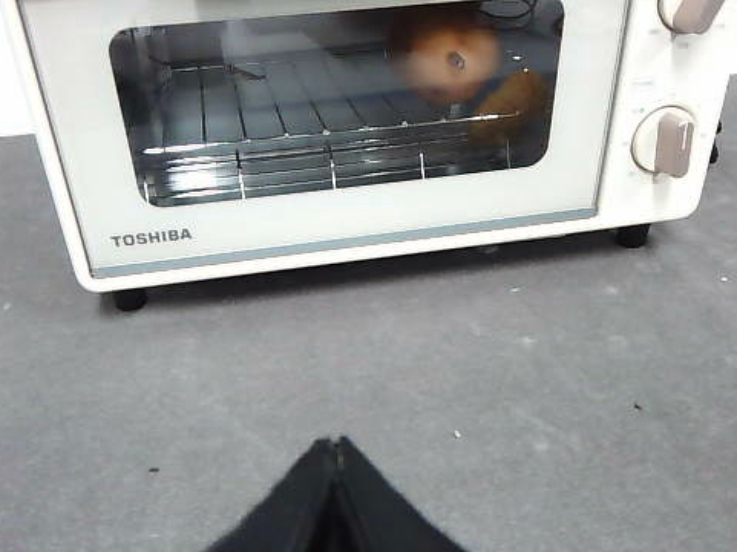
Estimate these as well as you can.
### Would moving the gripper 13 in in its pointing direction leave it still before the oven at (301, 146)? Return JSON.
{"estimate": false}

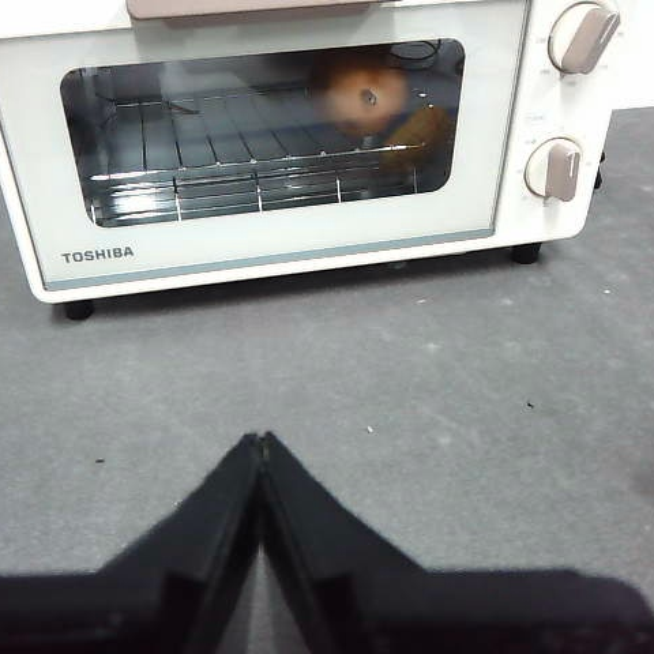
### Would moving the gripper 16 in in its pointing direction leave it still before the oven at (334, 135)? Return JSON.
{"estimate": false}

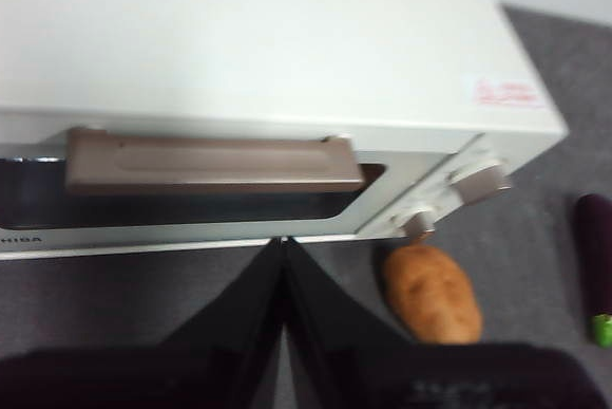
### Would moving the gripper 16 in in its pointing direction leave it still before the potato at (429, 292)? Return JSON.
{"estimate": false}

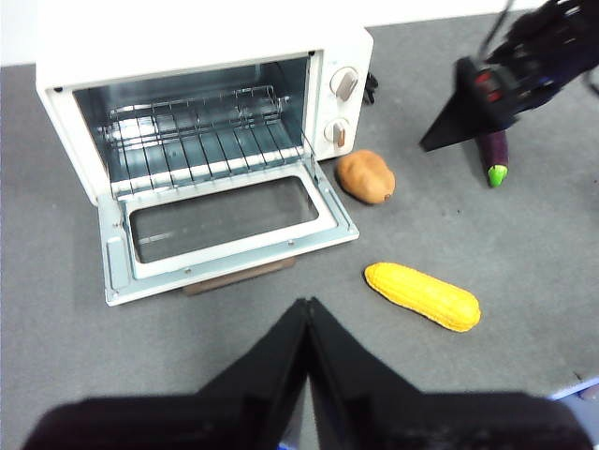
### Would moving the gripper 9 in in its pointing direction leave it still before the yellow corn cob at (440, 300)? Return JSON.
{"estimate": true}

